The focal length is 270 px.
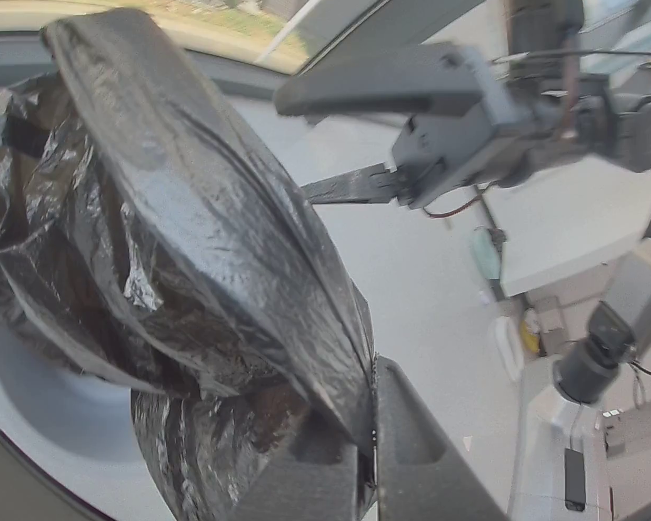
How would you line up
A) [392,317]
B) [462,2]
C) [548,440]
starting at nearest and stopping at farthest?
[548,440], [462,2], [392,317]

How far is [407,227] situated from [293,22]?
2.888 feet

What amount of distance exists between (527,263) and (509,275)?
0.179 m

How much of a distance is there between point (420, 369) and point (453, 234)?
1.015 m

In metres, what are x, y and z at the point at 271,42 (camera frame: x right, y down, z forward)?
(-0.165, -0.578, 0.597)

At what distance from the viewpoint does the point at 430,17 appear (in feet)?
1.641

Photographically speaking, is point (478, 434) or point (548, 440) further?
point (478, 434)

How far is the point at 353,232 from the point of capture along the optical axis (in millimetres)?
846

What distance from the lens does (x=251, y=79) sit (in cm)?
63.5

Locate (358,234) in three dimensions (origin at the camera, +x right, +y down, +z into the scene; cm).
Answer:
(10.5, -8.3, 86.3)

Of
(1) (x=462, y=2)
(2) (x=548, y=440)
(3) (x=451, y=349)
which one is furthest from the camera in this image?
(3) (x=451, y=349)

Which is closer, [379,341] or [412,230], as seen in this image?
[379,341]

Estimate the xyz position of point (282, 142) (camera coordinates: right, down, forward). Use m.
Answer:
(-0.129, -0.332, 0.735)

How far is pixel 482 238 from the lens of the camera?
74.08 inches

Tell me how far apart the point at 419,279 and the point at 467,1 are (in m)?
0.962

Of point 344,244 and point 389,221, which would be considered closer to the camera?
point 344,244

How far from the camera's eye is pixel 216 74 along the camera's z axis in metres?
0.553

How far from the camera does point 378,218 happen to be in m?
0.984

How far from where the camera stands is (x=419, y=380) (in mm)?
837

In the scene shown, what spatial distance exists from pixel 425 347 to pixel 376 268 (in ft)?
1.160

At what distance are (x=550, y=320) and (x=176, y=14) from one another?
12.098 ft

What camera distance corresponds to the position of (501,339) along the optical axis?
1.552m

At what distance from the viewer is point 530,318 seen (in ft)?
7.866
